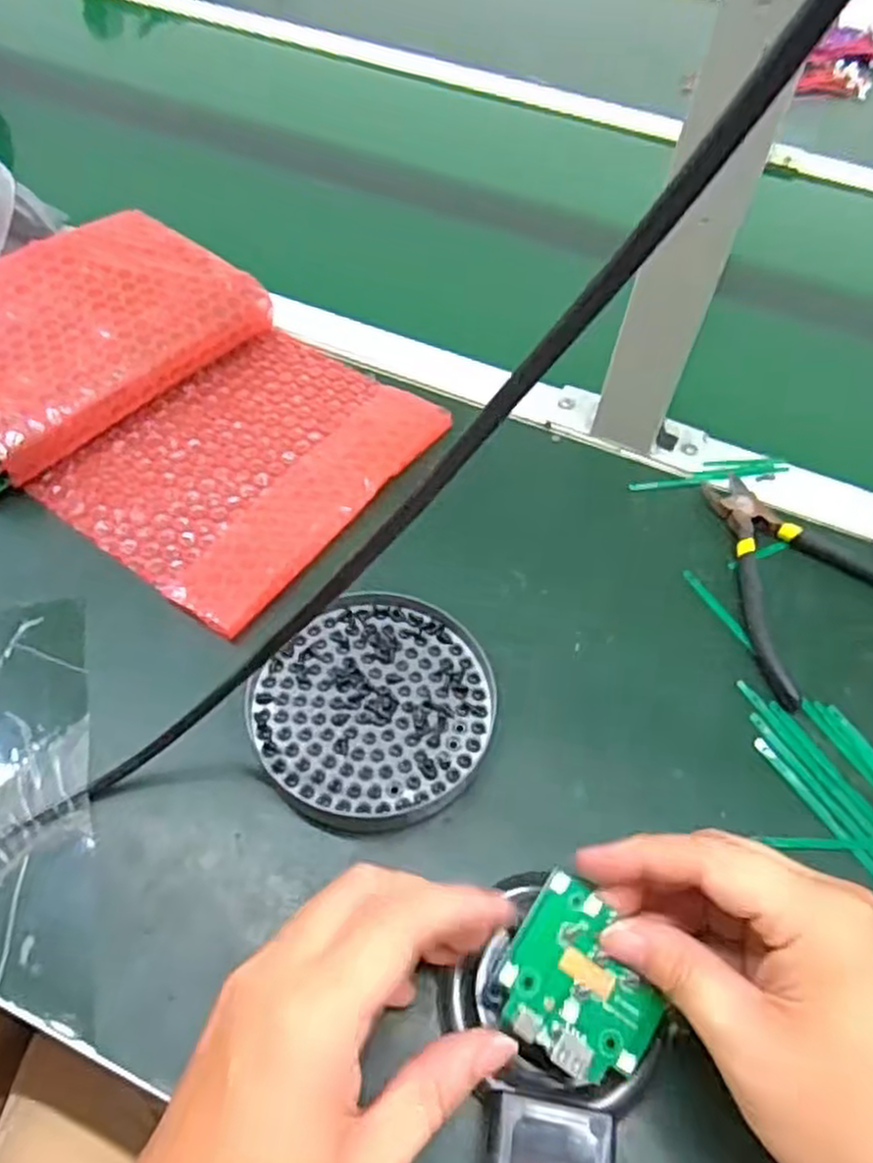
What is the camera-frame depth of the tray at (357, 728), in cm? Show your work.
Opposite edges: (245, 709), (497, 709)
Physical size parallel to the image plane: about 12.1 cm
Size in the image = 497 - 245 = 252 px
Focal length: about 770 px
Distance from the camera = focal length * physical size / size in the image = 770 * 12.1 / 252 = 37.0 cm
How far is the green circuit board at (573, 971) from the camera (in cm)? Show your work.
Opposite edges: (517, 928), (654, 1038)
Physical size parallel to the image plane: about 6.3 cm
Size in the image = sqrt((654 - 517)^2 + (1038 - 928)^2) = 176 px
Distance from the camera = focal length * physical size / size in the image = 770 * 6.3 / 176 = 27.6 cm
